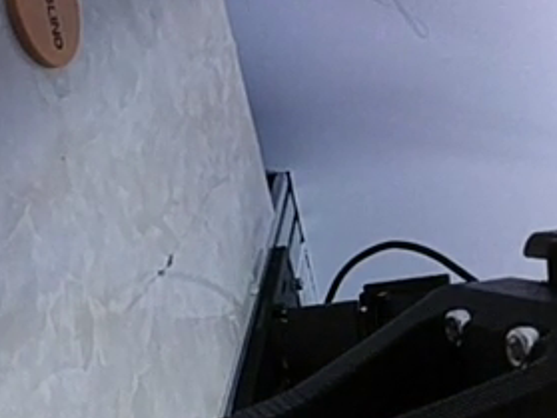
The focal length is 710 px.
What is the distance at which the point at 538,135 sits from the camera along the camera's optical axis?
0.621m

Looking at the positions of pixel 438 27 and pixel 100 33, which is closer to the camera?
pixel 100 33

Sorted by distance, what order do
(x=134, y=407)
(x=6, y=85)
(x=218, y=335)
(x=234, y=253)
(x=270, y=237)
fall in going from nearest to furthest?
(x=6, y=85) < (x=134, y=407) < (x=218, y=335) < (x=234, y=253) < (x=270, y=237)

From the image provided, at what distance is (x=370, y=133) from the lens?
635 millimetres

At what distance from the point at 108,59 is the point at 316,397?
0.714 feet

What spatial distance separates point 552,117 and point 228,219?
1.110ft

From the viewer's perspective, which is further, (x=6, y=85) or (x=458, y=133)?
(x=458, y=133)

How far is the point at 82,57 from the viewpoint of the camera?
0.870 ft

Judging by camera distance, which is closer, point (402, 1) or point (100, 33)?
point (100, 33)

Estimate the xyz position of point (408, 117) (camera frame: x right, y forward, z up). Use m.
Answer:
(0.117, 0.625, 0.082)

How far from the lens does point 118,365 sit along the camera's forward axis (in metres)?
0.260

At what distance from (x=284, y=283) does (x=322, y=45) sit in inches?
8.30

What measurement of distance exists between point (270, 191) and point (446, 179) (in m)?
0.167

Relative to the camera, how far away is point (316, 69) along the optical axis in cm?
61.1

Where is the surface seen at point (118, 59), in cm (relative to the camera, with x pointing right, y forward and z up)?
(-7.0, 30.0, 6.6)

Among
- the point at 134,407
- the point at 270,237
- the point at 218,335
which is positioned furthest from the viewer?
the point at 270,237

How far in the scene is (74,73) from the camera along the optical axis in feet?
0.841

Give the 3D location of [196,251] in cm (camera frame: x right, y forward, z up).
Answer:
(-4.3, 37.3, -2.2)

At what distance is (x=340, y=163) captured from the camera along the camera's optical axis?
65.1 centimetres

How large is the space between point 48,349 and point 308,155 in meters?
0.461

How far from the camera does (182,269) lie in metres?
0.346

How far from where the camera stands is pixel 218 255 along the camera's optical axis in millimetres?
410

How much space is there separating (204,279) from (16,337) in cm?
19.0
